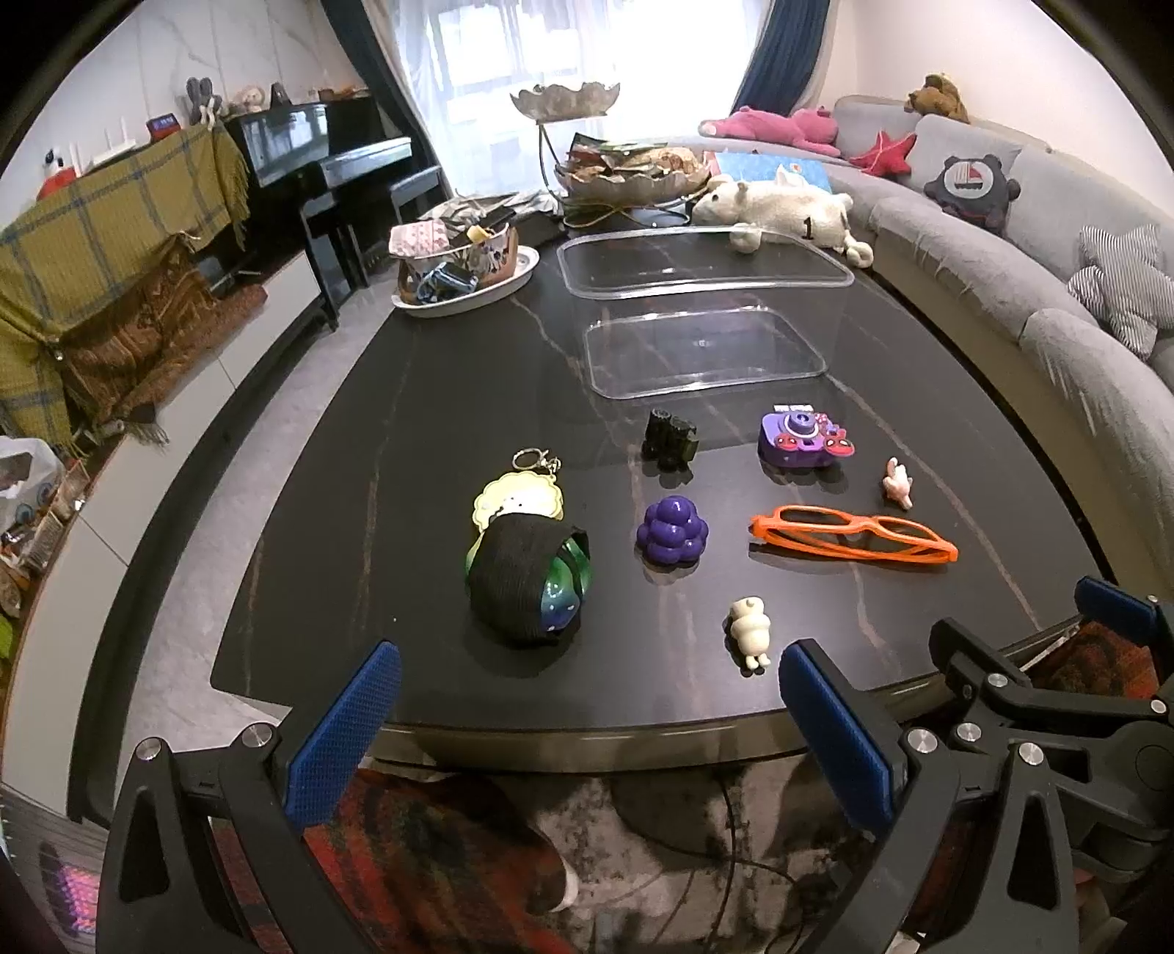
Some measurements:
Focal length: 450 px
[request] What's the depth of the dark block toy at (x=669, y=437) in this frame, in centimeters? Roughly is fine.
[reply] approx. 29 cm
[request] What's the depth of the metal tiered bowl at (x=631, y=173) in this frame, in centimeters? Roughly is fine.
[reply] approx. 58 cm
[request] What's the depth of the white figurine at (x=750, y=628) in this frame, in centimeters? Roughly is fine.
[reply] approx. 20 cm
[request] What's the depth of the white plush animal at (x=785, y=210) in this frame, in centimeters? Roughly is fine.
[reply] approx. 54 cm
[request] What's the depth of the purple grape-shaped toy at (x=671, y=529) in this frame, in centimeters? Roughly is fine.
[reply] approx. 24 cm
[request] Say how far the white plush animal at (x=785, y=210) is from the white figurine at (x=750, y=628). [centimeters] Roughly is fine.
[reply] approx. 66 cm
